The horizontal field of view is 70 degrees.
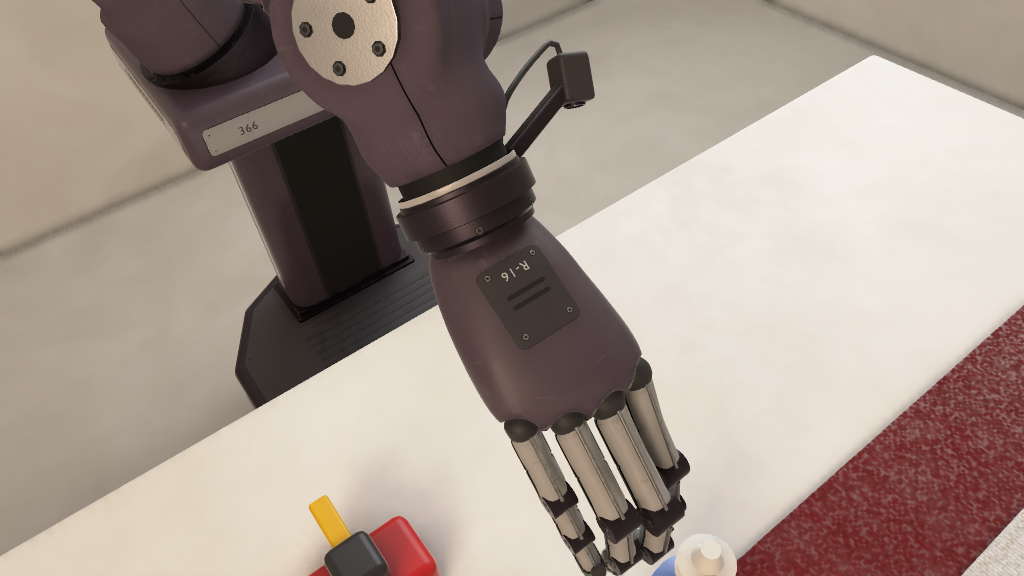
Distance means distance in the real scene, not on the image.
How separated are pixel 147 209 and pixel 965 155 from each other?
6.888 ft

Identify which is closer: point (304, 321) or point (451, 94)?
point (451, 94)

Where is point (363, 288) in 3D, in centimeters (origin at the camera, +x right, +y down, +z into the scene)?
(-31.7, 0.1, 155.4)

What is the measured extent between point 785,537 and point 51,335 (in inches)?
74.37

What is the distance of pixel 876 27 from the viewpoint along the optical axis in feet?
8.252

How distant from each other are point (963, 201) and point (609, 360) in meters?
0.792

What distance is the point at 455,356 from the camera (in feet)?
2.597

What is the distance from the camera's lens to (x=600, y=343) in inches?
12.79

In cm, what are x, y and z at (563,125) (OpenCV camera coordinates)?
(16.6, -52.5, 235.5)

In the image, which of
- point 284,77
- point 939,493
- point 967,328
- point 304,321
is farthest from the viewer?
point 304,321

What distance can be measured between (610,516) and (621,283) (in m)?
0.540

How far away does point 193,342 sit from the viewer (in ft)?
5.984

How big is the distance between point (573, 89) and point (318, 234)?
1115mm

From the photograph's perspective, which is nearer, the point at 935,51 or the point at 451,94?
the point at 451,94

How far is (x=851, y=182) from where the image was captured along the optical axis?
944 millimetres

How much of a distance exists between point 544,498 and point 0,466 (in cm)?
174.3

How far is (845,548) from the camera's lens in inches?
24.20

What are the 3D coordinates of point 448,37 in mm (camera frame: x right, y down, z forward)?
(-25, -99, 288)

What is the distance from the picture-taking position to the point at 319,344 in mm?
1460

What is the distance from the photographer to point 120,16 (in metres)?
0.802

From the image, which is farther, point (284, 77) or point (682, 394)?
point (284, 77)

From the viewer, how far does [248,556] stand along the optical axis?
653 millimetres

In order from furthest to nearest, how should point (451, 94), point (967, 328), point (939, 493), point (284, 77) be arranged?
point (284, 77) → point (967, 328) → point (939, 493) → point (451, 94)
